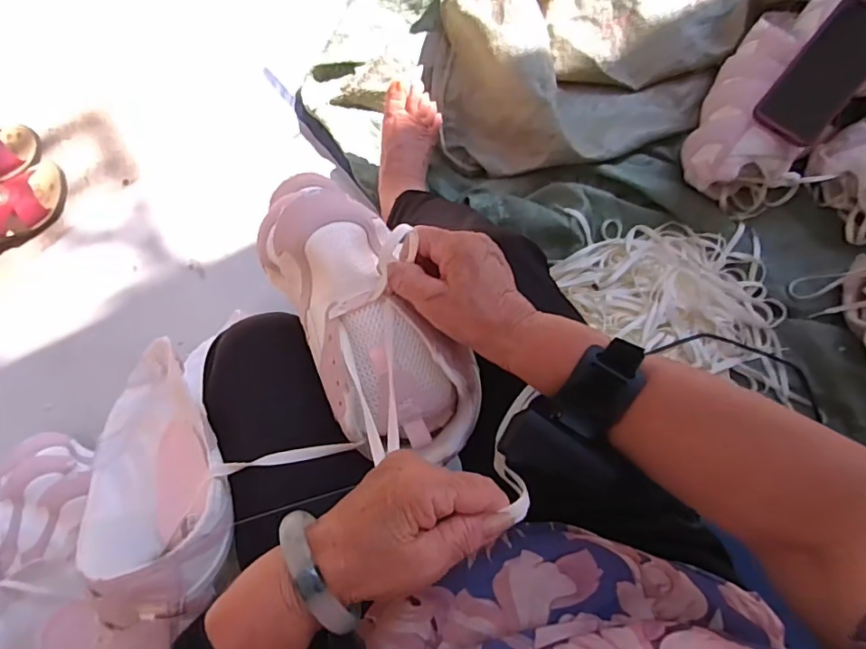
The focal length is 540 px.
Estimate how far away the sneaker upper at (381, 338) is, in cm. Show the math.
Opposite edges: (299, 173), (443, 463)
Actual size ≈ 23.0 cm
Size in the image = √((443 - 299)² + (463 - 173)²) = 324 px
Distance from the camera = focal length · actual size / size in the image = 540 · 23.0 / 324 = 38.3 cm
